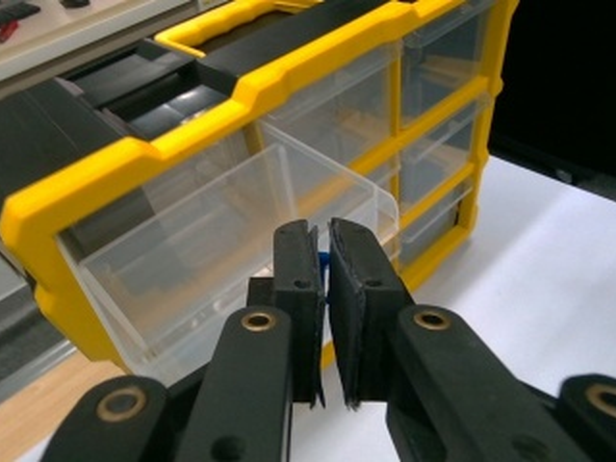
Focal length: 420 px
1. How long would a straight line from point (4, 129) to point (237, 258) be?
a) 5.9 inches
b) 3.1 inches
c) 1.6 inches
a
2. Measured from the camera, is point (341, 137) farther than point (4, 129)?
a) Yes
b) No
a
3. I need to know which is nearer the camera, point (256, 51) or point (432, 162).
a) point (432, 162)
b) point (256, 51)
b
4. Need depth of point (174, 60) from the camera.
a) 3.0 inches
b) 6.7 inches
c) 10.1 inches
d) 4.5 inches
c
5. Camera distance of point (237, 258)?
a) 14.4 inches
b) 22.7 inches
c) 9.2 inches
c
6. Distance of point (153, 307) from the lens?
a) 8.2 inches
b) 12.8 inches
a
